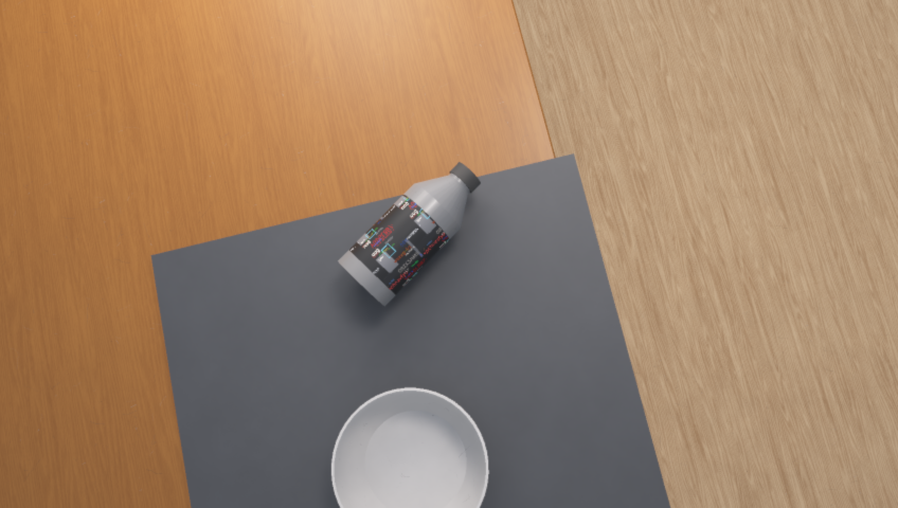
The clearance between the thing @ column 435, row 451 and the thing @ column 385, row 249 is 8.0 centimeters.
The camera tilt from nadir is 11°.
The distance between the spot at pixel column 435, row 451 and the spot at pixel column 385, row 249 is 19.9 centimeters.
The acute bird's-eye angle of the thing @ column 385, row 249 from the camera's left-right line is 46°.
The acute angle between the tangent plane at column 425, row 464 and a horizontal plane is 0°.
